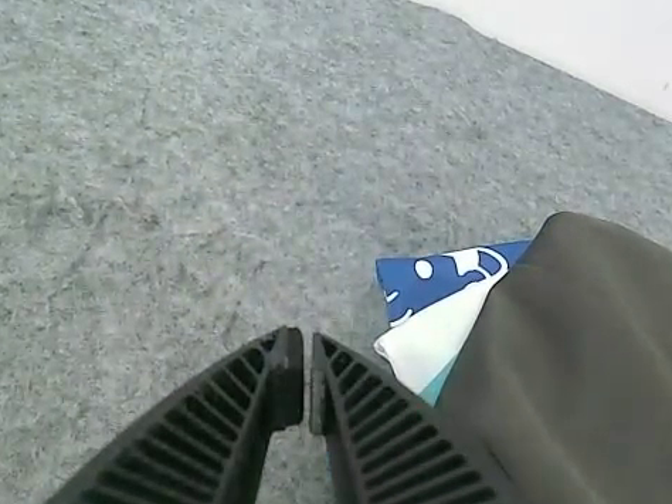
> Would the spot at (227, 267) be farther from the viewpoint than the spot at (539, 203)?
No.
> Where along the depth axis is the spot at (98, 250), counting from the camera in inches? Answer in a sentence.
From the lens, the spot at (98, 250) is about 12.2 inches away.
> What distance separates the spot at (277, 34) from the camera in inches? Answer in a sentence.
The range from the camera to the spot at (277, 34) is 17.5 inches.
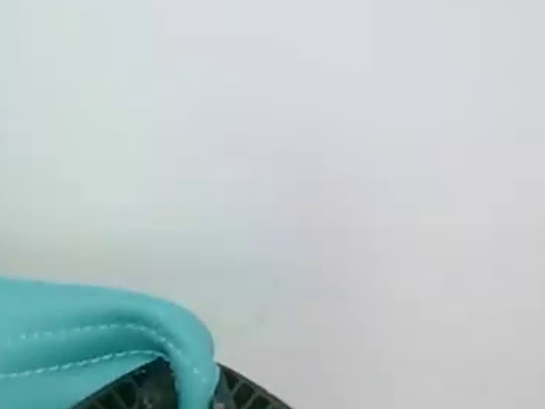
> Where along the depth axis is the spot at (101, 275), counting from the camera in inches? Answer in a sentence.
From the lens, the spot at (101, 275) is about 15.0 inches away.
> What distance separates the spot at (400, 390) from the camera in inches? Answer in a sentence.
The range from the camera to the spot at (400, 390) is 15.4 inches.
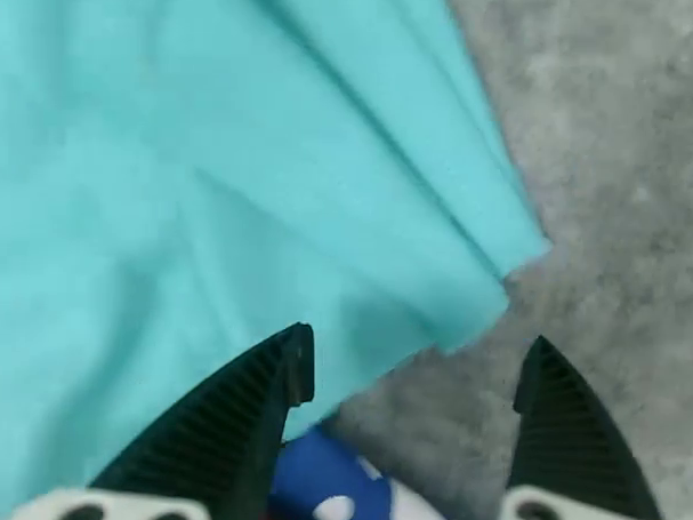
> Where along the depth axis is the blue cloth seen at (330, 489), counting from the camera in inches? Answer in a sentence.
From the lens, the blue cloth seen at (330, 489) is about 6.0 inches away.
> What distance separates the spot at (250, 333) from the camera in inches? Answer in a sentence.
The range from the camera to the spot at (250, 333) is 5.9 inches.
